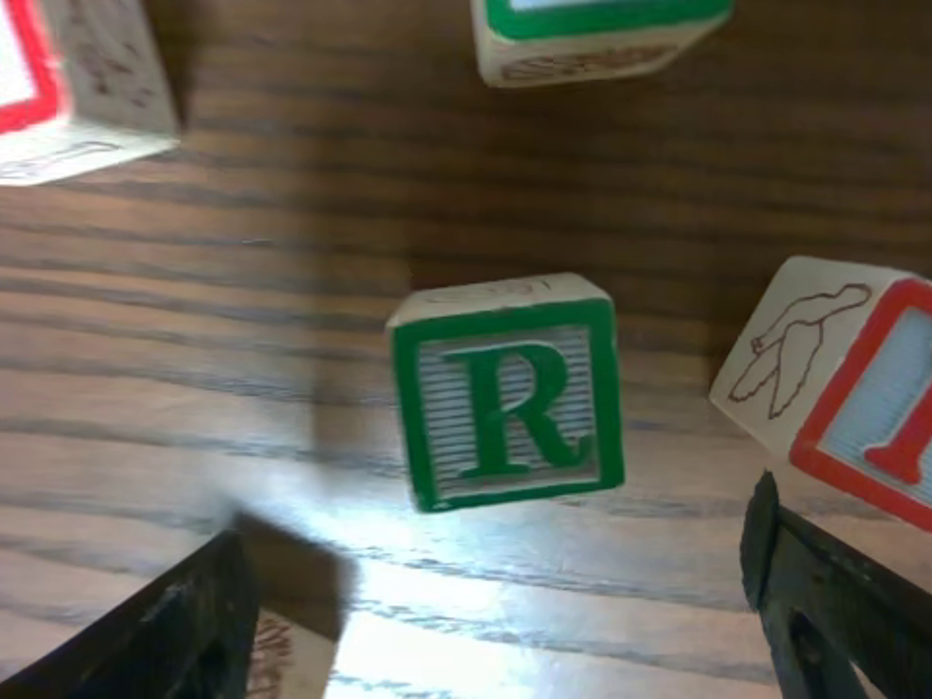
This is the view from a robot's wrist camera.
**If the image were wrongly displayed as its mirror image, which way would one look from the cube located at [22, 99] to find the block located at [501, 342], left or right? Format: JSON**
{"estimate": "left"}

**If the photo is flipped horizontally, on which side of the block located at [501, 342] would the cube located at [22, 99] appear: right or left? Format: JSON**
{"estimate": "right"}

